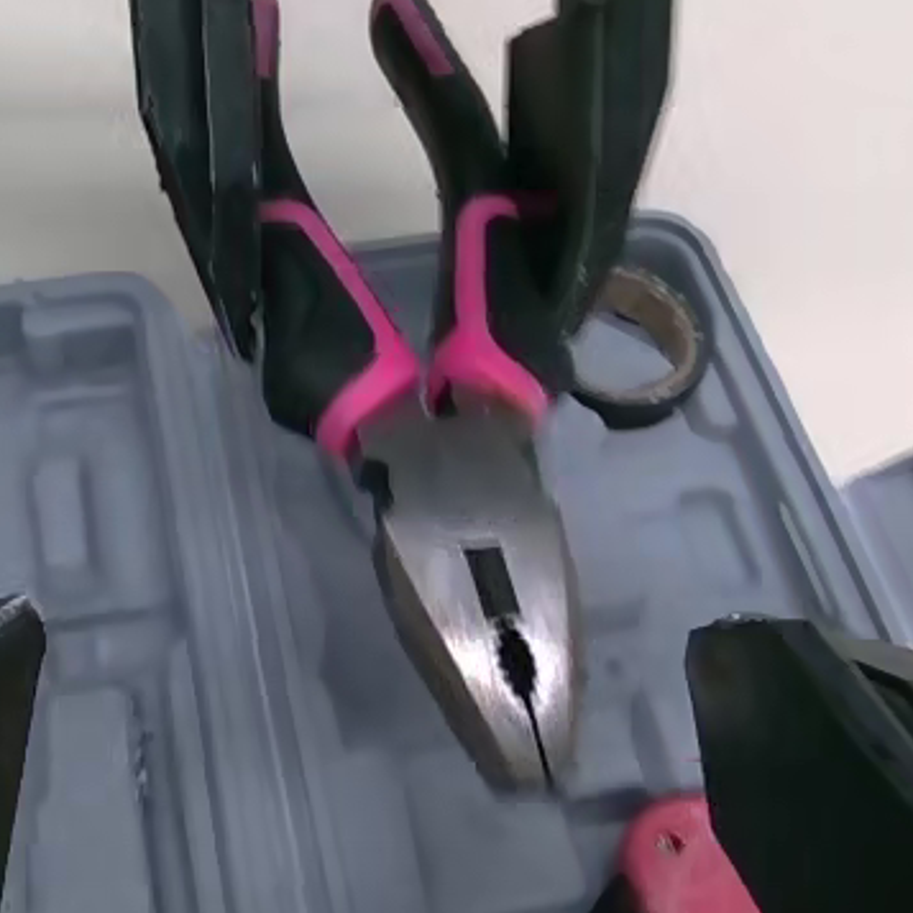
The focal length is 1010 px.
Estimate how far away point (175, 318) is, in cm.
22.0
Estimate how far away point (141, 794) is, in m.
0.179
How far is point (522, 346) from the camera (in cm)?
14.9
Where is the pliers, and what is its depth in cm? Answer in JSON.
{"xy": [474, 563], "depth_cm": 13.9}
